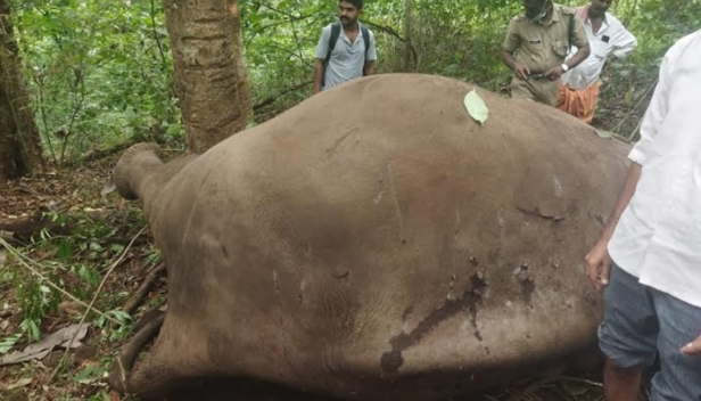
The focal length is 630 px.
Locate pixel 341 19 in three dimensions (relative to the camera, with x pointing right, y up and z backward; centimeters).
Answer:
(-7, 146, -510)

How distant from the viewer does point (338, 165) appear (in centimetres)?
231

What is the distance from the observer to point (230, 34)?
11.9 feet

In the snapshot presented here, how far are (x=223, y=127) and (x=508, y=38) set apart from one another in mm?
2354

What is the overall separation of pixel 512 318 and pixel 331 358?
0.65 metres

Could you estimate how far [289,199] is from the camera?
2309 mm

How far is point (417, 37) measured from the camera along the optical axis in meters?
7.84

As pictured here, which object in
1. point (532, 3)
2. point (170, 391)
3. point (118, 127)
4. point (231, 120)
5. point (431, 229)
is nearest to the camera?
point (431, 229)

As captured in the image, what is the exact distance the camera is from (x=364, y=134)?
236 cm

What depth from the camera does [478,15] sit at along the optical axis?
310 inches

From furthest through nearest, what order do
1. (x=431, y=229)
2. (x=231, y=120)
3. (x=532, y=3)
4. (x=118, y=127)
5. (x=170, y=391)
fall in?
(x=118, y=127) > (x=532, y=3) > (x=231, y=120) > (x=170, y=391) > (x=431, y=229)

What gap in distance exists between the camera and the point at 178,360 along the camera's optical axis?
2.53 m

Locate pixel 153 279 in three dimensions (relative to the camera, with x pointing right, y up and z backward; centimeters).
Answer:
(-112, -45, -358)

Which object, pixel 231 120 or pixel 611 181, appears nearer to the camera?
pixel 611 181

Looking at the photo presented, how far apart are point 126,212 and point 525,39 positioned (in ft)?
10.4

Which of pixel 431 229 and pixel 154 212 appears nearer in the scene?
pixel 431 229

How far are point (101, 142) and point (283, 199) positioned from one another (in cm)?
527

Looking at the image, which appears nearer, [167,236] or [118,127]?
[167,236]

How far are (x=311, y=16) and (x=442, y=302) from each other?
228 inches

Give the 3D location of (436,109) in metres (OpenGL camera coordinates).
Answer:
(0.33, 0.35, -2.44)

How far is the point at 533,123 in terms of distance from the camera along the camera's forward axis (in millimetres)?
2545

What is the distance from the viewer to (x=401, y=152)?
2314 millimetres

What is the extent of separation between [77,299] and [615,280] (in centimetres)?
279
